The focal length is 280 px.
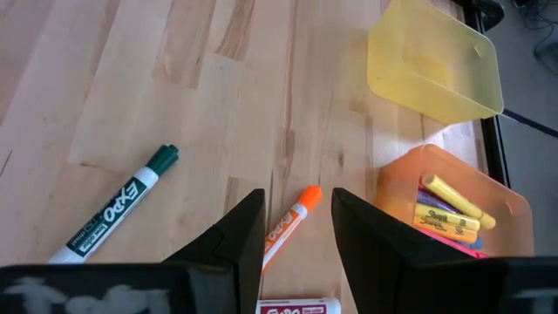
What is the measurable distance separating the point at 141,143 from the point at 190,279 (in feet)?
0.770

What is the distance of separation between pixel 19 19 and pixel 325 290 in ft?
1.188

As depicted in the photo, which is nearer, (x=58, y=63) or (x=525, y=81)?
(x=58, y=63)

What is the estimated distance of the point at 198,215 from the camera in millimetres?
249

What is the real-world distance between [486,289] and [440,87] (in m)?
0.354

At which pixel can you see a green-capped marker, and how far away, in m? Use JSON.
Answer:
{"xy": [113, 209], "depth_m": 0.211}

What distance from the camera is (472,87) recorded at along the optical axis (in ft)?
1.398

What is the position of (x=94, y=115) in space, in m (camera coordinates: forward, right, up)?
(0.236, -0.154, 0.033)

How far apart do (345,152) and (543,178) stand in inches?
100.67

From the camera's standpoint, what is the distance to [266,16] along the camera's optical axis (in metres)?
0.341

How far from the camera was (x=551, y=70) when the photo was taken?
8.570ft

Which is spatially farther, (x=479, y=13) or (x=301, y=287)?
(x=479, y=13)

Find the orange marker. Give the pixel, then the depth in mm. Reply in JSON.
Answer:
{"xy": [288, 221], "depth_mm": 280}

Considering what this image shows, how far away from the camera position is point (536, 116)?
7.465 ft

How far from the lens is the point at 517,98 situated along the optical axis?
7.328 ft

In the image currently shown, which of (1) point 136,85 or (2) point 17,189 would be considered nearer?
(2) point 17,189

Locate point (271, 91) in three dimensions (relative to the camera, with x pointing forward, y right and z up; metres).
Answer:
(0.316, -0.007, 0.071)

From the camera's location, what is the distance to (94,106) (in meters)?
0.238

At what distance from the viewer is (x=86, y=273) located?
3.6 cm
